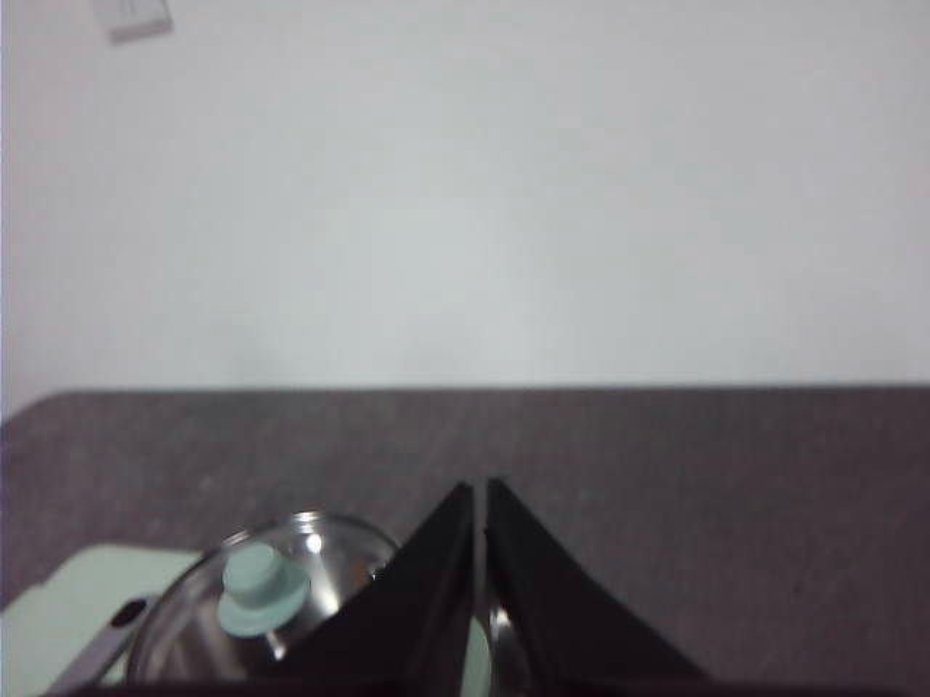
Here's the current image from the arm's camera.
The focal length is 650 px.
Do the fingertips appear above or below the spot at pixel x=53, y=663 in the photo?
above

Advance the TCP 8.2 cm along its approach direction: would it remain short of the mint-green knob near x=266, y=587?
yep

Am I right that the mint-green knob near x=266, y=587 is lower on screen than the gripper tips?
yep

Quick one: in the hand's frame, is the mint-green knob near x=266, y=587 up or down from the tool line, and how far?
16.6 cm down

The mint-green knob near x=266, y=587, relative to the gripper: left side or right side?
left

